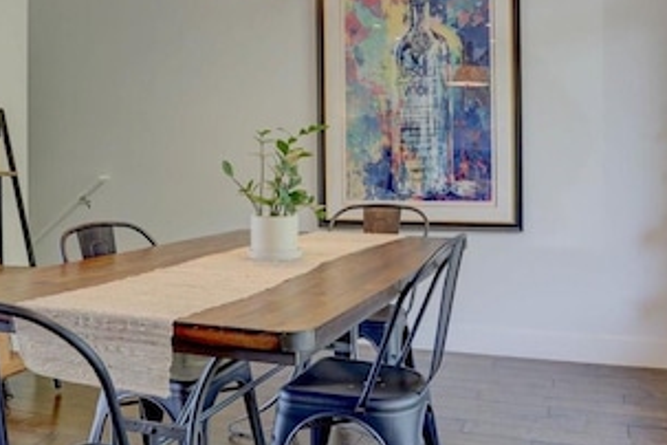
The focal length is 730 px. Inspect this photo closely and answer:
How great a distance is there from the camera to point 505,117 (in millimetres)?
3881

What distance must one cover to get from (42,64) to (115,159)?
906 millimetres

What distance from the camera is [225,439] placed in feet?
9.43

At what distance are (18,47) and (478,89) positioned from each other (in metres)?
2.43

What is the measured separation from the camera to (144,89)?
4.76 meters

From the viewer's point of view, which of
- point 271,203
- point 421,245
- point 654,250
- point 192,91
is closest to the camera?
point 271,203

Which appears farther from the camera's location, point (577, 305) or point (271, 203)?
point (577, 305)

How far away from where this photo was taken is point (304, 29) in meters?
4.30

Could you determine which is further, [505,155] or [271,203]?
[505,155]

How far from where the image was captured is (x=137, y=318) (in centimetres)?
151

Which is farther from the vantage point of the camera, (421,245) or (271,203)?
(421,245)

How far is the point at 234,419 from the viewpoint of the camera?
310 centimetres

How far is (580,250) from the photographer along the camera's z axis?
12.7 feet

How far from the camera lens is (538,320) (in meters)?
3.97

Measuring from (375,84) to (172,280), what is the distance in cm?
245

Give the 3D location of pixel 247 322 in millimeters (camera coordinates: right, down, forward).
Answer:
(-168, 192, 1454)

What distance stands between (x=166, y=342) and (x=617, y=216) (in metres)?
2.95

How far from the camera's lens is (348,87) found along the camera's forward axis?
13.7ft

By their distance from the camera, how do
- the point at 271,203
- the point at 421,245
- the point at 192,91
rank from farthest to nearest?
the point at 192,91 > the point at 421,245 > the point at 271,203

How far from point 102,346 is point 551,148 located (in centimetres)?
293

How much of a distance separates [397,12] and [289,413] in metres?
2.68

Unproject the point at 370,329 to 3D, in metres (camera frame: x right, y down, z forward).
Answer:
(0.15, 0.41, 2.92)

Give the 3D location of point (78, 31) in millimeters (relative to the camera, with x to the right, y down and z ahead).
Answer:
(-1745, -1310, 4909)
